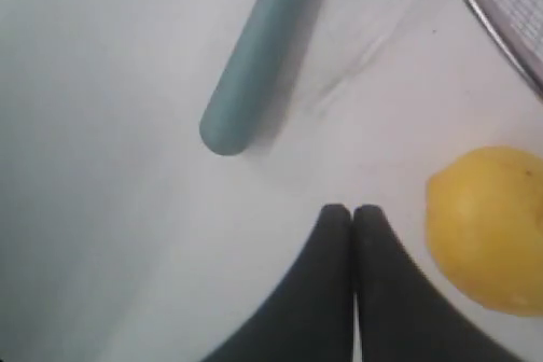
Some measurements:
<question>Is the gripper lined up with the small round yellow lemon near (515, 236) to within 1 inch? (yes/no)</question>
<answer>No</answer>
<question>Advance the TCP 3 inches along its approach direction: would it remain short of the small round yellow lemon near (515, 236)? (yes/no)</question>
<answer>No</answer>
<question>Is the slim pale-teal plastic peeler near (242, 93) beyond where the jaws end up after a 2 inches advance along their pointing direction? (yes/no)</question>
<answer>Yes</answer>
